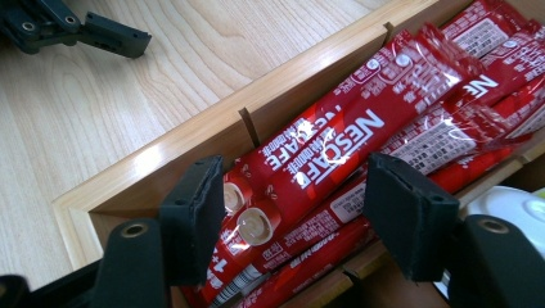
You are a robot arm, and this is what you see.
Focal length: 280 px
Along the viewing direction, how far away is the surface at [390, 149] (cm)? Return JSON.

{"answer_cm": 10.3}

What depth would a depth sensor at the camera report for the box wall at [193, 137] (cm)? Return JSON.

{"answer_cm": 10.6}

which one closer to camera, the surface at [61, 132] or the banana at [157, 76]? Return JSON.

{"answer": null}

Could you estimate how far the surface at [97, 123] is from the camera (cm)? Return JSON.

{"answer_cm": 19.8}

